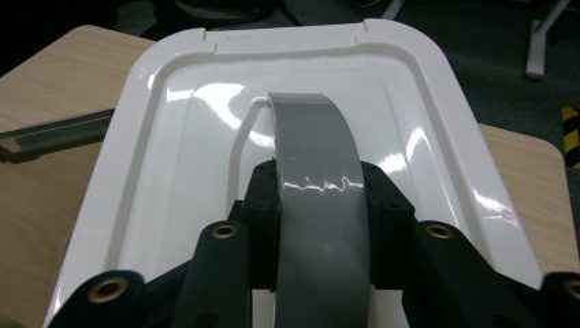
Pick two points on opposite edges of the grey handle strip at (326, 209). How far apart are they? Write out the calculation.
Physical size ≈ 2.4 cm
Opposite edges: (282, 211), (365, 209)
Size in pixels = sqrt((365 - 282)^2 + (211 - 209)^2) = 83 px
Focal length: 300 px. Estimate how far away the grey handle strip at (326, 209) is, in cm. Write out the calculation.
Distance = focal length * physical size / size in pixels = 300 * 2.4 / 83 = 8.7 cm
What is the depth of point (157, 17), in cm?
173.0
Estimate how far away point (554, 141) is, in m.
1.224
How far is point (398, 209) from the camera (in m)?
0.078
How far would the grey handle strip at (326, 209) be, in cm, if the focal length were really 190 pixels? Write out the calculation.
Distance = focal length * physical size / size in pixels = 190 * 2.4 / 83 = 5.5 cm
